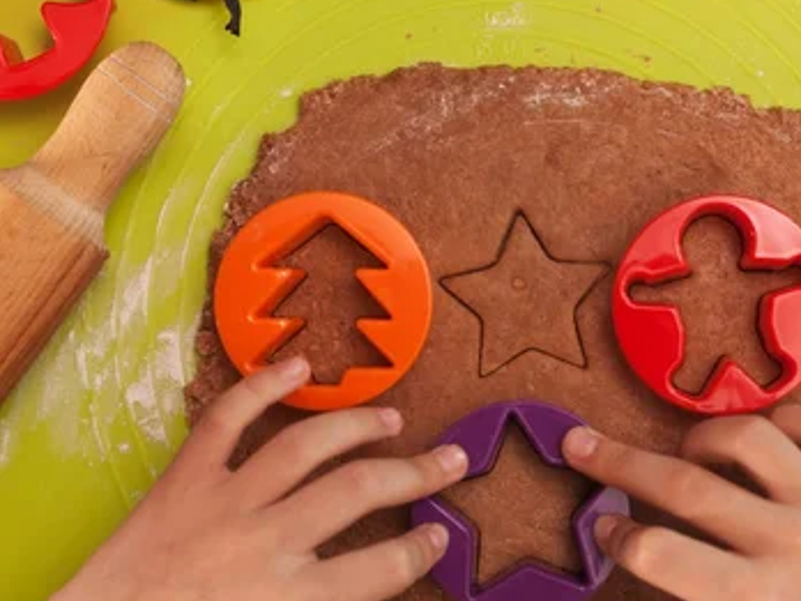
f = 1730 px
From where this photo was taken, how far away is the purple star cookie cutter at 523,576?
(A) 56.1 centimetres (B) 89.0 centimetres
A
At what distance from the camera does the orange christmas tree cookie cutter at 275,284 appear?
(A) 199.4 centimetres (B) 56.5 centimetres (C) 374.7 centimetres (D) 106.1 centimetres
B
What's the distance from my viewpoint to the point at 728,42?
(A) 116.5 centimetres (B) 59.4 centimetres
B
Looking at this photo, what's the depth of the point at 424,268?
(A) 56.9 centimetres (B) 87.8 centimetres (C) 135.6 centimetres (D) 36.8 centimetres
A
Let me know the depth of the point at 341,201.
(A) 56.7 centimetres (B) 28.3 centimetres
A
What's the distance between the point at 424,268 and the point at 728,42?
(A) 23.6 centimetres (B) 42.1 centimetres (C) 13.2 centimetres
C
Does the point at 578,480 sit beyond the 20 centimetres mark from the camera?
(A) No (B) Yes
B
